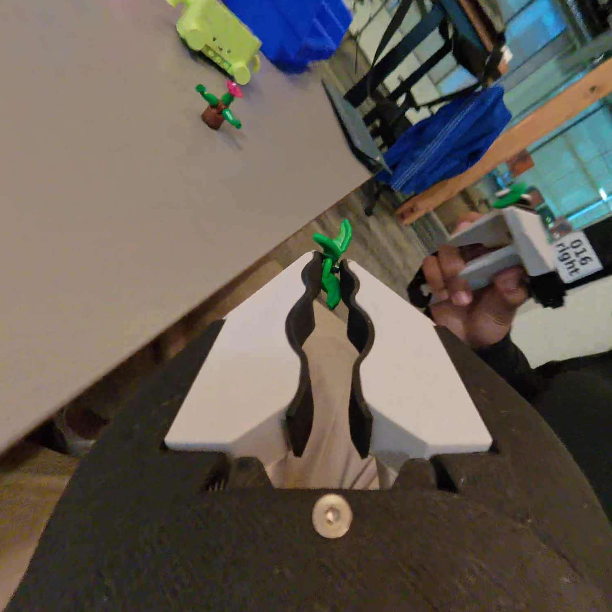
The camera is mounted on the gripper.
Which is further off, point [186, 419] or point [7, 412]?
Point [7, 412]
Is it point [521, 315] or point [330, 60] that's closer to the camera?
Point [521, 315]
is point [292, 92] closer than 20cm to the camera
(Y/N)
N
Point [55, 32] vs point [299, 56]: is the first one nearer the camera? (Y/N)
Y
